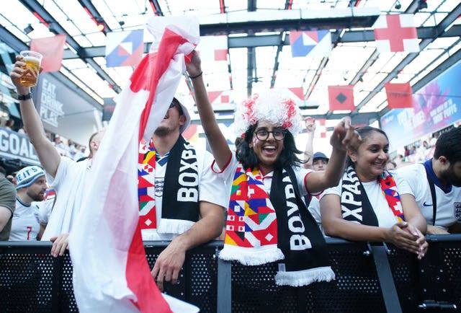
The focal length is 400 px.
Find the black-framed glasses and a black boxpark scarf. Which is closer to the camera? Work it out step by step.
Black-framed glasses: at (274, 134), depth: about 177.3 cm
Black boxpark scarf: at (292, 235), depth: about 153.2 cm
Compare the depths: 153.2 < 177.3
Closer: black boxpark scarf
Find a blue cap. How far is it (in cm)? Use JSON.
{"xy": [28, 176], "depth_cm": 303.9}
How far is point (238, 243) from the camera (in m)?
1.51
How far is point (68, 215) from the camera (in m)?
1.90
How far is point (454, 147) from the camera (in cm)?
194.4
